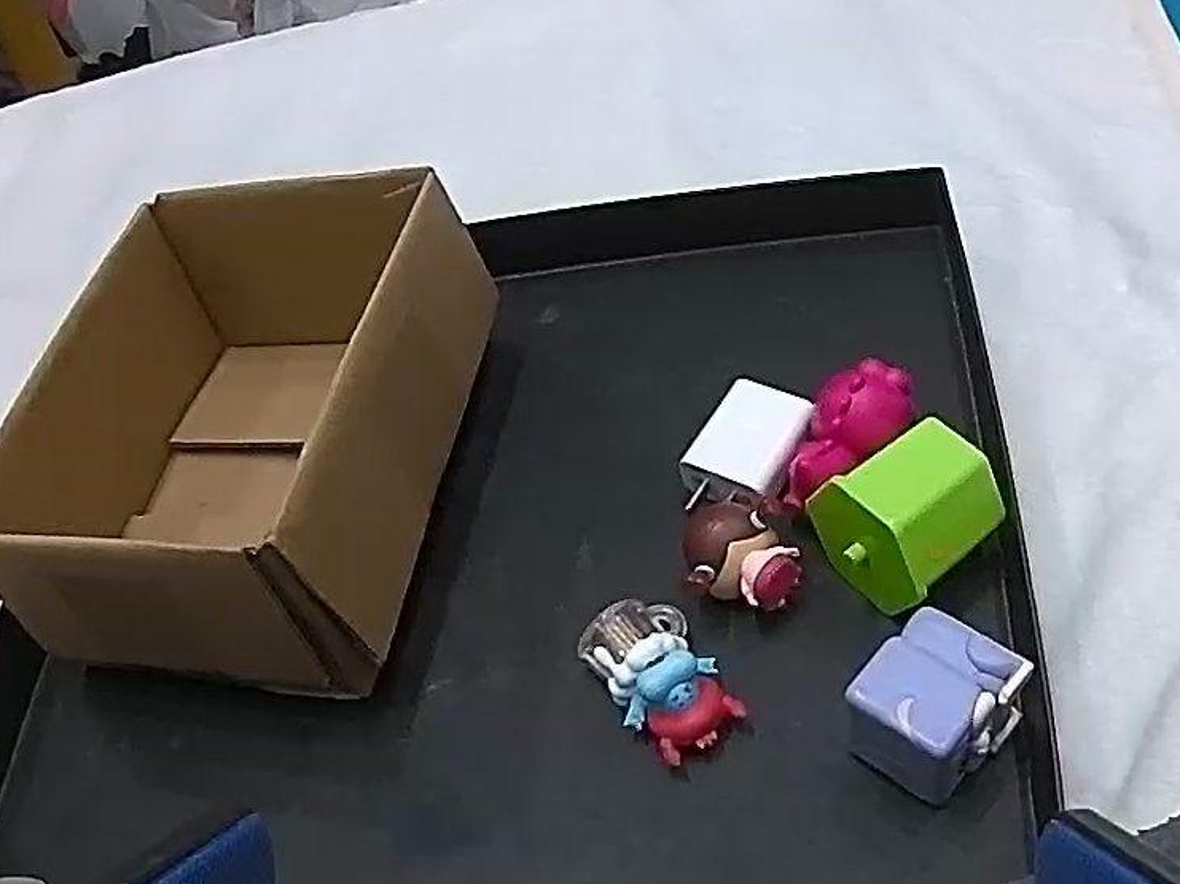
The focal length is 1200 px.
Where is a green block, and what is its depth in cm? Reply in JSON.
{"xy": [921, 504], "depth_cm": 37.8}
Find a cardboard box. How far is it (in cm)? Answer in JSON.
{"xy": [204, 481], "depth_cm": 50.0}
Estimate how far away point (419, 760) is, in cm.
40.6
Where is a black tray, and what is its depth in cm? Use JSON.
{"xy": [470, 819], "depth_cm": 38.9}
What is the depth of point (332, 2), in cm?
172.3
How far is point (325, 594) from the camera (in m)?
0.371
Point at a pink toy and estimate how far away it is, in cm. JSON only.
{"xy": [859, 410], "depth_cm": 42.0}
